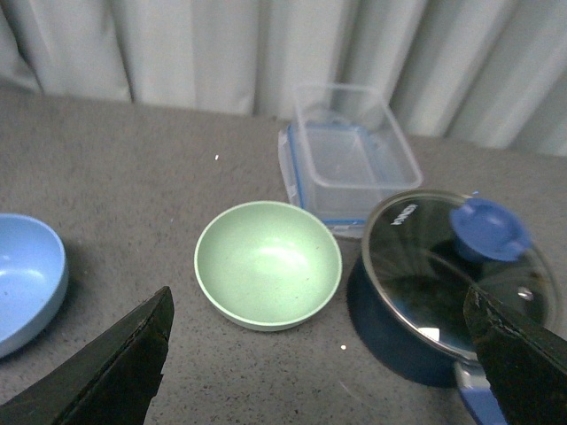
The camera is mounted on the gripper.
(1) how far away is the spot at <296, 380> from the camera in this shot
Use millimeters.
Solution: I'd estimate 303 millimeters.
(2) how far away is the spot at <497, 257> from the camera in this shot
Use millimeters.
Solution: I'd estimate 245 millimeters.
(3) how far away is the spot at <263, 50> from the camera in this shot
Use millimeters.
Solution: I'd estimate 503 millimeters.
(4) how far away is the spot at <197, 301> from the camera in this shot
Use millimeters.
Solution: I'd estimate 342 millimeters.
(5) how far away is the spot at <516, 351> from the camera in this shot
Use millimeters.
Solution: I'd estimate 81 millimeters.
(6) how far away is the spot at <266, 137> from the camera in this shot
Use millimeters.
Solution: I'd estimate 538 millimeters.
